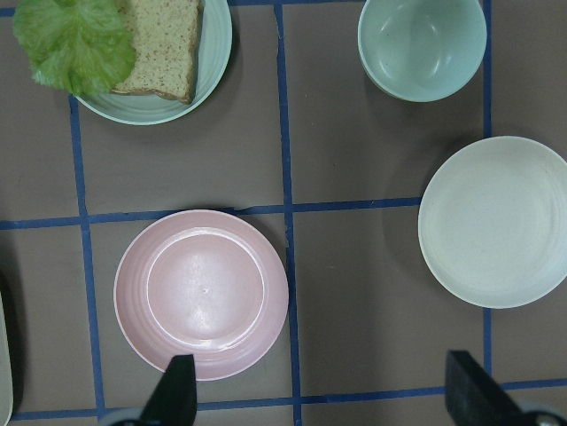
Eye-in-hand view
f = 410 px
Tell me the end-effector-frame translation to the plate at (493, 219). Answer: Right: 235 millimetres, then up: 13 millimetres, then forward: 341 millimetres.
